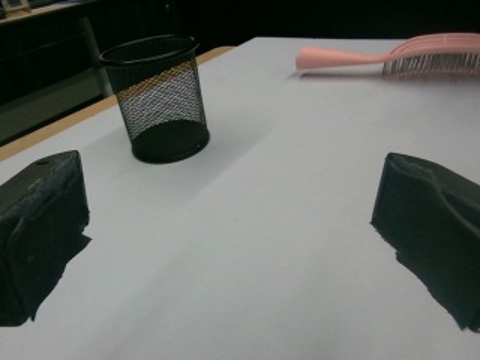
The cup at (162, 101) — how wide is it in reality?
A: 5.3 in
B: 3.0 in
-> B
What would a ruler say the cup at (162, 101) is, lengthwise?
A: 7.3 in
B: 5.0 in
-> B
So how far away from us is the brush at (414, 56) in this picture?
A: 15.3 in
B: 8.7 in
C: 4.9 in
-> A
